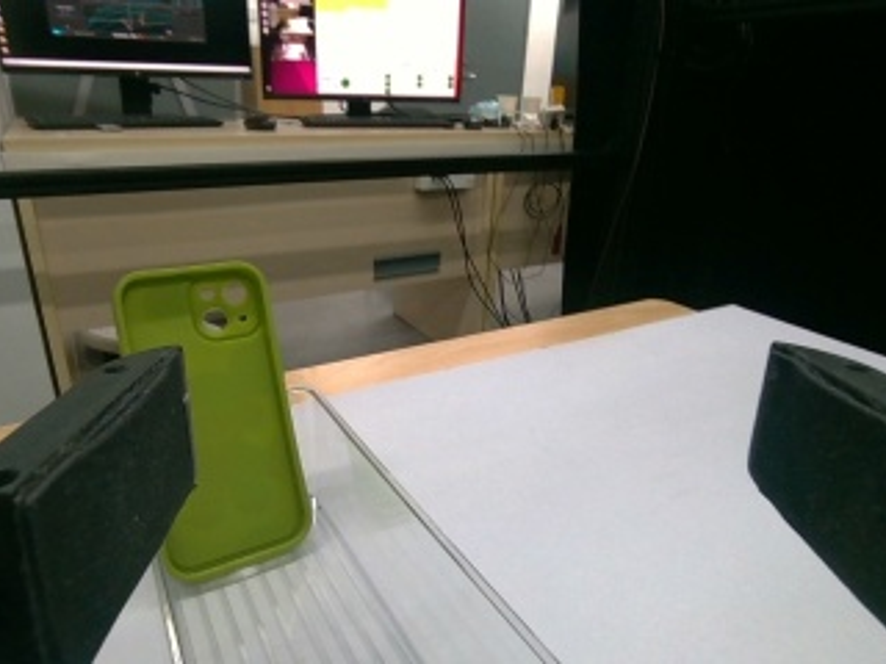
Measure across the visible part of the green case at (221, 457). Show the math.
Physical span ≈ 15.4 cm
Edges: (183, 268), (244, 566)
Span in the image = sqrt((244 - 183)^2 + (566 - 268)^2) = 304 px
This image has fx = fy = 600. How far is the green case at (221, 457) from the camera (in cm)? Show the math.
Distance from the camera = focal length * physical span / span in the image = 600 * 15.4 / 304 = 30.4 cm
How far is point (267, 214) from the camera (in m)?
1.46
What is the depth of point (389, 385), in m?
0.49
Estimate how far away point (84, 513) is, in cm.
6.4
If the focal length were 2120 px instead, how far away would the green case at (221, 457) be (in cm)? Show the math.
Distance from the camera = focal length * physical span / span in the image = 2120 * 15.4 / 304 = 107.4 cm
